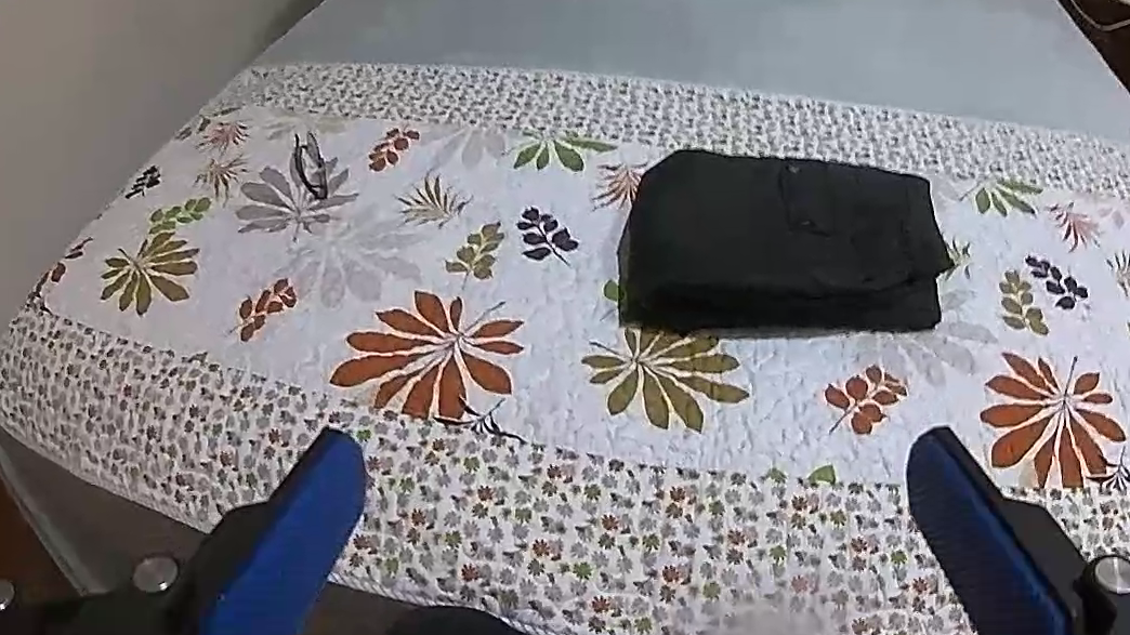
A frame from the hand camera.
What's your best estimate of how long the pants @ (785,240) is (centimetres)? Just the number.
34.1

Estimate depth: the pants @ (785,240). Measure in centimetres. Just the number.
64.7

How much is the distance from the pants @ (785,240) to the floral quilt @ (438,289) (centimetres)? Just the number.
35.3

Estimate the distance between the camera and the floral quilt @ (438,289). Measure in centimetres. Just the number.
66.3

